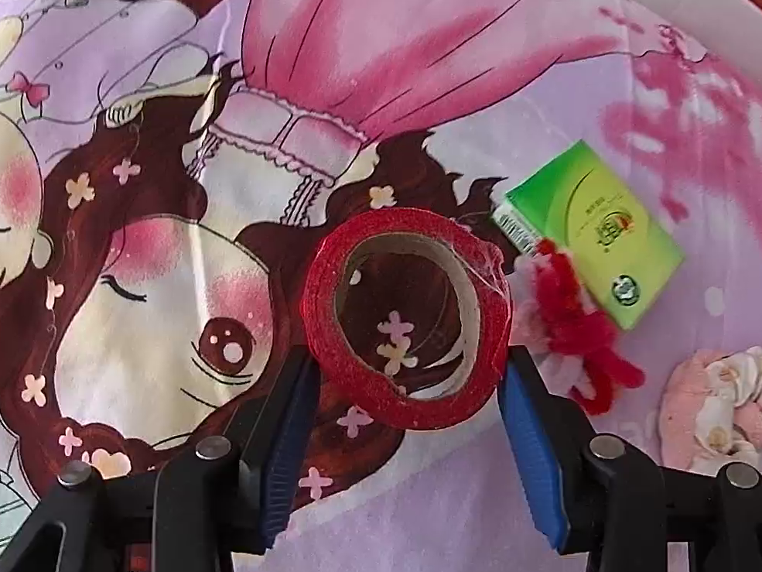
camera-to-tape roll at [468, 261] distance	4.8 in
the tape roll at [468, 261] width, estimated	2.0 in
